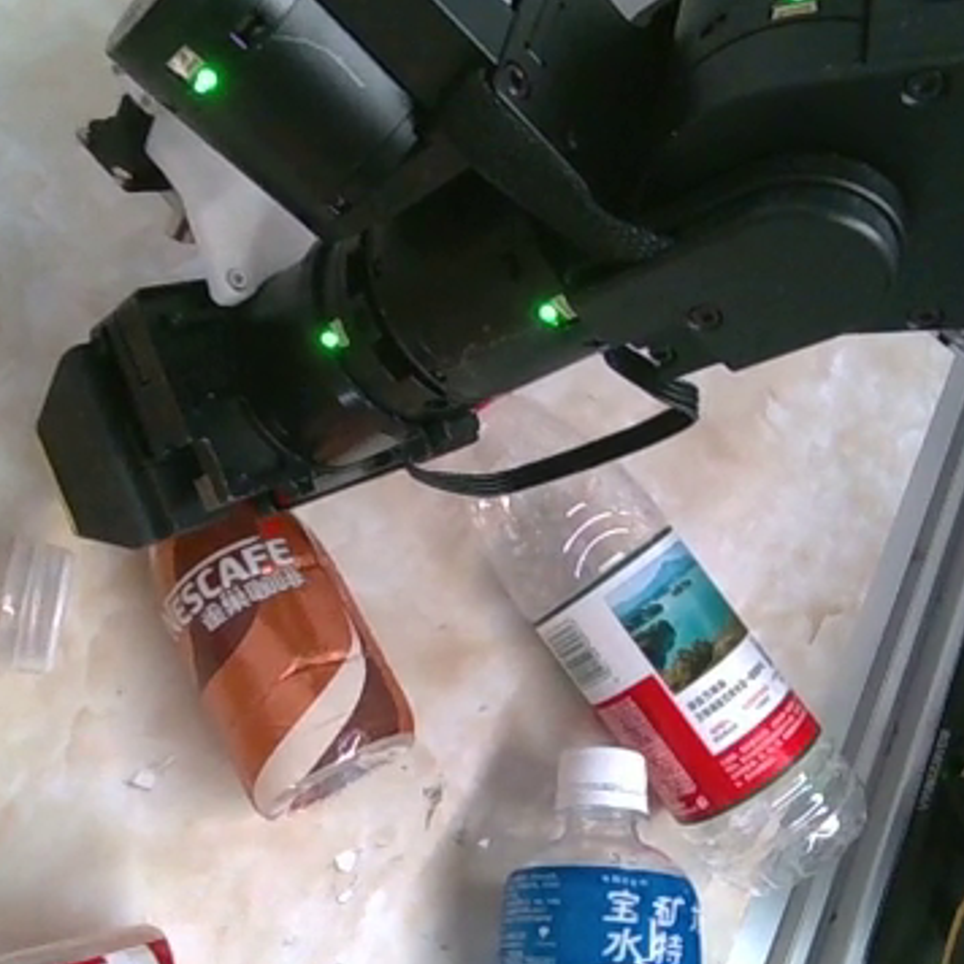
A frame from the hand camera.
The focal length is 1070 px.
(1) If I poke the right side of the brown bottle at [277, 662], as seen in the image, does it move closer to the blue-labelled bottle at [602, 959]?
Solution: no
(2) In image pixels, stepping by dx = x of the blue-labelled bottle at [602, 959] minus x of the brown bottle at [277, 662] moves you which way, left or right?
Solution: right
